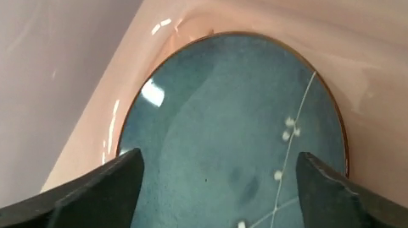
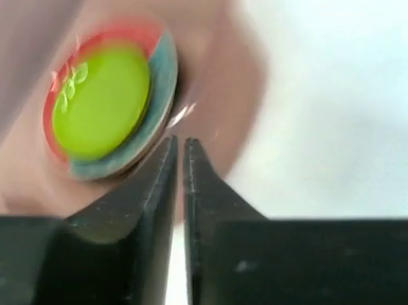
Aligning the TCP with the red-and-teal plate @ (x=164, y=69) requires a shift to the left.
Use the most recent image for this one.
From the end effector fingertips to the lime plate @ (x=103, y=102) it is 37.0 centimeters.
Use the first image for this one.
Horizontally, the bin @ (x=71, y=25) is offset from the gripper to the left.
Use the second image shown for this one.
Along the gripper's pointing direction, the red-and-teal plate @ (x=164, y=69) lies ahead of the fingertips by 25.7 centimeters.
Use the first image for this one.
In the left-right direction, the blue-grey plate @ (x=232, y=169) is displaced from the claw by 0.6 centimeters to the right.
